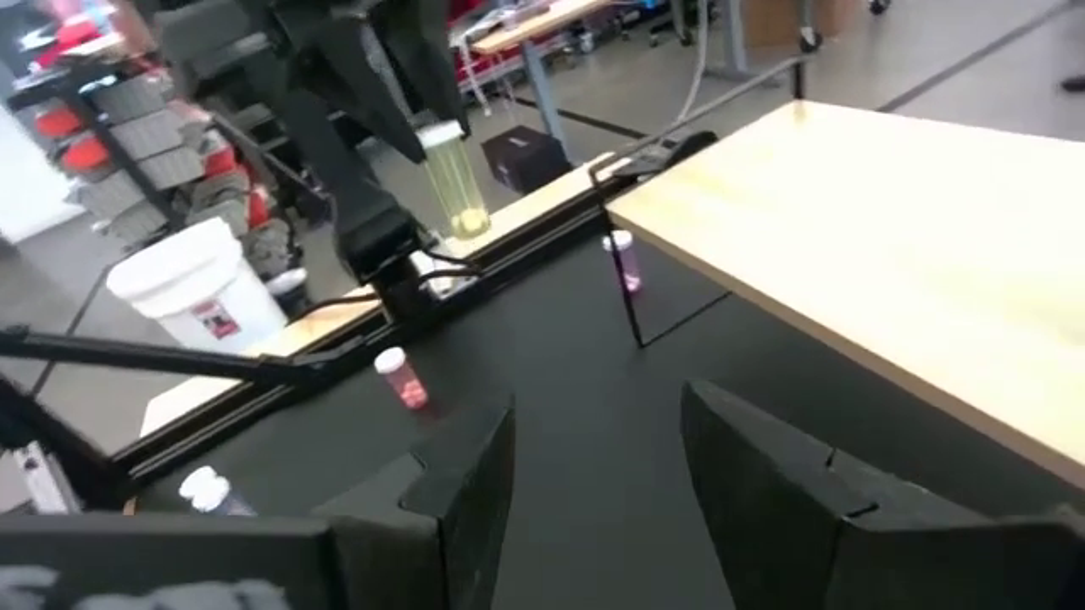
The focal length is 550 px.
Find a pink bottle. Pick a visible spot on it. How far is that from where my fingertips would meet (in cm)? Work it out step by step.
Where the fingertips would meet: at (598, 401), depth ≈ 10.9 cm
Pink bottle: at (394, 366), depth ≈ 49.9 cm
Forward = object depth − fingertip depth = 49.9 − 10.9 = 39.0 cm
Right of the fingertips ≈ -14.8 cm
Down from the fingertips ≈ 3.5 cm
Total distance = √(forward² + right² + down²) = √(39.0² + (-14.8)² + 3.5²) = 41.9 cm
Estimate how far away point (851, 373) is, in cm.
40.5
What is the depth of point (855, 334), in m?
0.247
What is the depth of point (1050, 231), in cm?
25.7
